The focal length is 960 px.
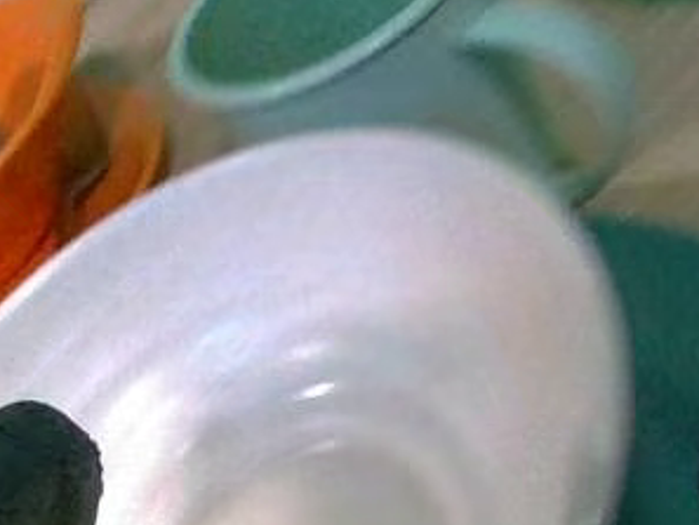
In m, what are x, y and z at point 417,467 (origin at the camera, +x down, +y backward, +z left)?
(0.041, -0.189, -0.014)

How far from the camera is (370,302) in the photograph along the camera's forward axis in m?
0.199

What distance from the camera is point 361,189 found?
0.634 ft

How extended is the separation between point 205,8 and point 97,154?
0.139m

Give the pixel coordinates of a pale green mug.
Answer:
(358, 10)

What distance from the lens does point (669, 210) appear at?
22.4cm

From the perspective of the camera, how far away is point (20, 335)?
0.203 metres

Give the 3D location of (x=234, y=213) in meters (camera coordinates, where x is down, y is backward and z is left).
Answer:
(-0.010, -0.204, 0.025)

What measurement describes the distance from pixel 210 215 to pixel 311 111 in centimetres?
3.1

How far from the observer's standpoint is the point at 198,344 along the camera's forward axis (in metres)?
0.210

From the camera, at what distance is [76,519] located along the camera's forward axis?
8.8 cm

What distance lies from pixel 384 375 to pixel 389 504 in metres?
0.027

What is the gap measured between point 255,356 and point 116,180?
0.153 meters

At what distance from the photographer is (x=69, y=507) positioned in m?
0.087

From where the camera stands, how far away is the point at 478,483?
17.5 centimetres
